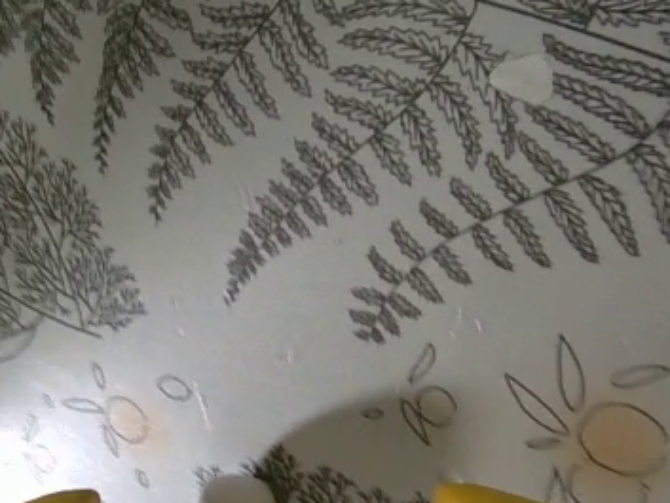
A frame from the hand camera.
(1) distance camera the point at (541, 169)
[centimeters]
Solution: 10 cm
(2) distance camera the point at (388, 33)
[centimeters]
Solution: 10 cm
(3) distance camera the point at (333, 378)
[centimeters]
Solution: 11 cm
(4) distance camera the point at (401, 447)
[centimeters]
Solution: 11 cm
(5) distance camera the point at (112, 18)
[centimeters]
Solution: 11 cm
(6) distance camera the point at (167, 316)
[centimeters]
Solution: 12 cm
